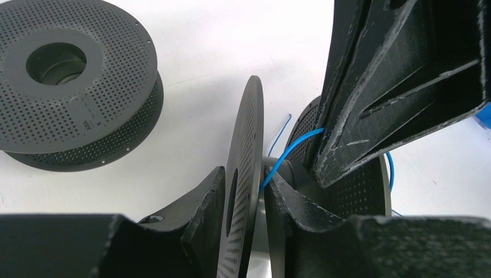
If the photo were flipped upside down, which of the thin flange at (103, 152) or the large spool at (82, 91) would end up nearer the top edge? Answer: the thin flange
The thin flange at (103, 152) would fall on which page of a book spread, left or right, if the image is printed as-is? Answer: left
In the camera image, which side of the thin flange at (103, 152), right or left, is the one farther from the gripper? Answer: left
